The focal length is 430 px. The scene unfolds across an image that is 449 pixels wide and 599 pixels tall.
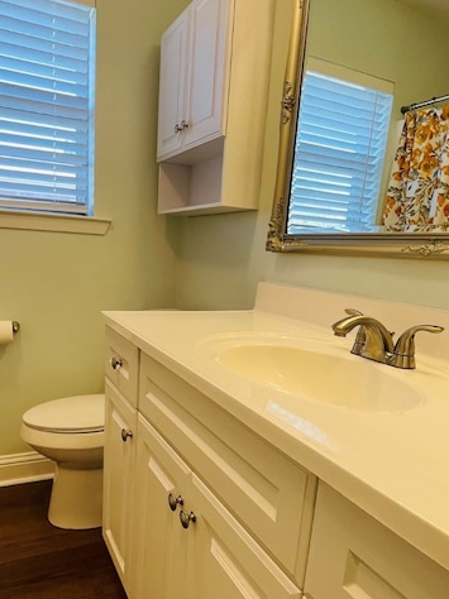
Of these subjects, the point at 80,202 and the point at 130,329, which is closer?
the point at 130,329

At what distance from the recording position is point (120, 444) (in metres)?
1.18

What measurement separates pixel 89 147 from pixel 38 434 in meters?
1.22

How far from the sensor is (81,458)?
1487mm

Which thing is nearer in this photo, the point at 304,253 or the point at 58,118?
the point at 304,253

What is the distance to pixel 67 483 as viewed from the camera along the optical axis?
1572mm

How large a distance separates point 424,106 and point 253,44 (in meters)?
0.67

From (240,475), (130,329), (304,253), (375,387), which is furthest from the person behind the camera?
(304,253)

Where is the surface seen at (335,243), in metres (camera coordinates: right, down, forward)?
(0.29, -0.14, 1.24)

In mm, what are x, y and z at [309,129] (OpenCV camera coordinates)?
(237, -481, 1361)

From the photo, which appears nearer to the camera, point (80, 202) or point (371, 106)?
point (371, 106)

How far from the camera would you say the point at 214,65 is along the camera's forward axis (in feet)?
4.91

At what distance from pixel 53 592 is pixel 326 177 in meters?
1.52

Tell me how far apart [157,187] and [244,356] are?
1.24 metres

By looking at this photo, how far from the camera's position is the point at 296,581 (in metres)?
0.52

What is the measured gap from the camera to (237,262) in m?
1.68

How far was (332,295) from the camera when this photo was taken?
122 cm

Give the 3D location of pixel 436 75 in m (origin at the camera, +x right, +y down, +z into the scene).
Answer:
(0.44, -0.46, 1.02)

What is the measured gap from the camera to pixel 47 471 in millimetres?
1924

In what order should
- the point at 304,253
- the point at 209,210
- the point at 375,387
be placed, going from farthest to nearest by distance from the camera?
the point at 209,210, the point at 304,253, the point at 375,387

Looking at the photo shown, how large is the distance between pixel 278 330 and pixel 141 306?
3.30 ft

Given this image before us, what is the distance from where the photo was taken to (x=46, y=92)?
181 centimetres

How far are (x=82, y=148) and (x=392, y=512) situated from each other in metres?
1.90
